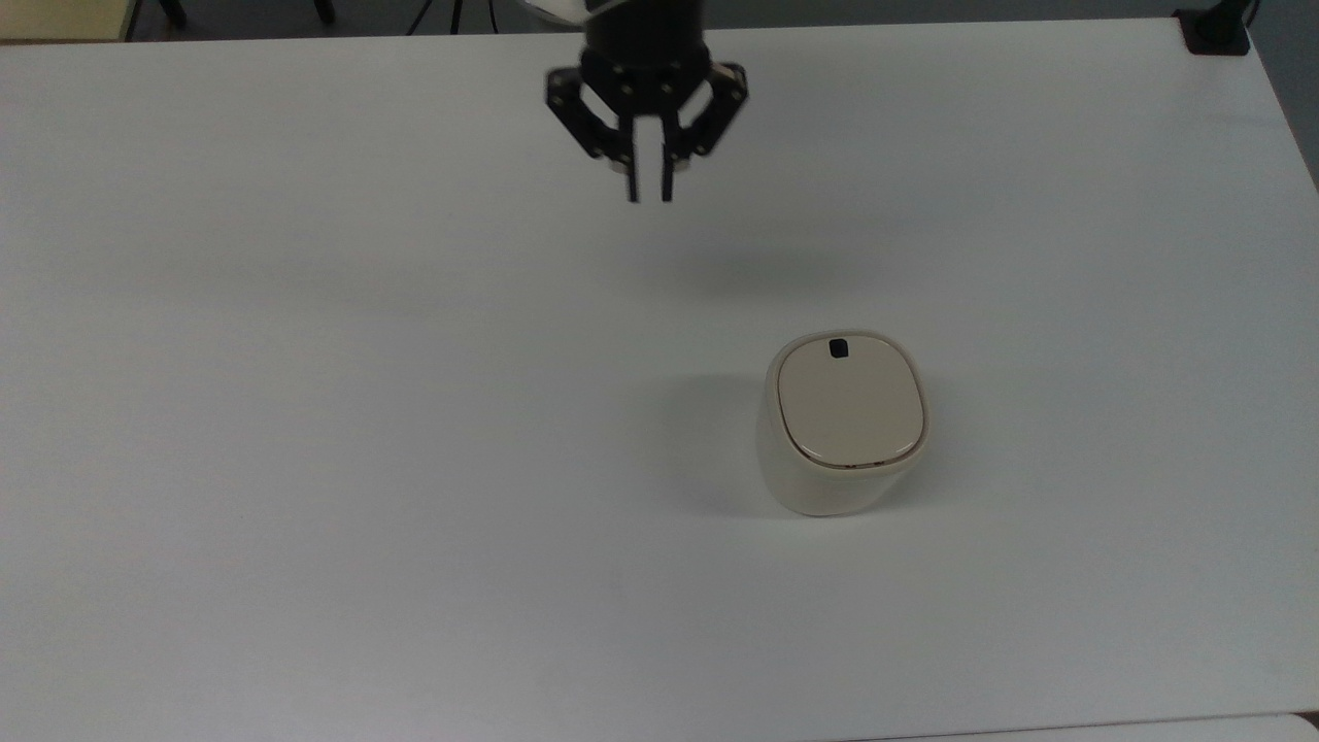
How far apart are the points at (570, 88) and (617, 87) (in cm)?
3.4
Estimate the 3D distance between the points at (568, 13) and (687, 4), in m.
0.088
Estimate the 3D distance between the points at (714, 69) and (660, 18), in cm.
7.6
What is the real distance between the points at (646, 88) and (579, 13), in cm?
11.9
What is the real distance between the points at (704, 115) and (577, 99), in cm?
9.0
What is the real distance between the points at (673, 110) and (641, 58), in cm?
6.0
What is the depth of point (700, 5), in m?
0.539
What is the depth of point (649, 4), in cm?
51.5
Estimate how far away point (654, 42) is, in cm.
53.5
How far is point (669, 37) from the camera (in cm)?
53.5
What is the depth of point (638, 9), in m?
0.518
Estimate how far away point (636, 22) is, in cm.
52.4
